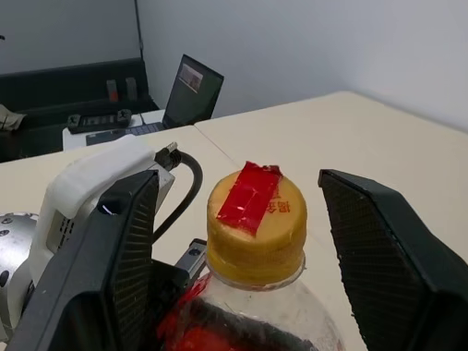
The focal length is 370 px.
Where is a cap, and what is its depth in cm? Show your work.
Location: (265, 257)
Edge pixels: (208, 227), (306, 229)
Size in pixels = √((306 − 208)² + (229 − 227)²) = 98 px
True size ≈ 2.5 cm
Distance = focal length × true size / size in pixels = 370 × 2.5 / 98 = 9.4 cm
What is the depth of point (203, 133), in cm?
69.9
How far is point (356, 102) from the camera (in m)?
0.80
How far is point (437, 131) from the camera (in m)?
0.63
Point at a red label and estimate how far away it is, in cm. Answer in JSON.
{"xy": [245, 208], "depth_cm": 9.1}
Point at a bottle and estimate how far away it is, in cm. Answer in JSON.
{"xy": [248, 316], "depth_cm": 10.1}
